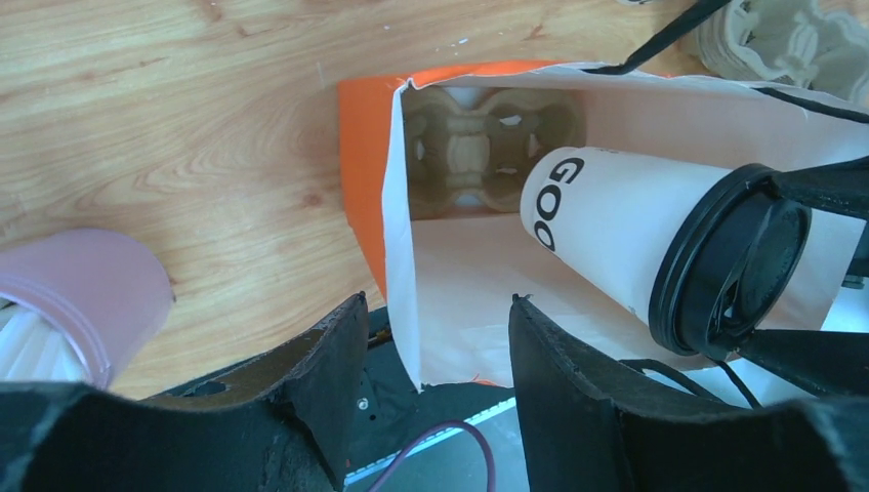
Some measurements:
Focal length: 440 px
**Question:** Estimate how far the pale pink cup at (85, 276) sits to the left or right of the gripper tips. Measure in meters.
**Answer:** About 0.208 m left.

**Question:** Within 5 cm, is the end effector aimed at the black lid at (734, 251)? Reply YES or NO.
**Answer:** NO

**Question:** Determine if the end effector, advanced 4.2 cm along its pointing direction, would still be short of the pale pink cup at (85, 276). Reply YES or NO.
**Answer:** YES

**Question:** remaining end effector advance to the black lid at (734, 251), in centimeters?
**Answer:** Still 2.5 cm.

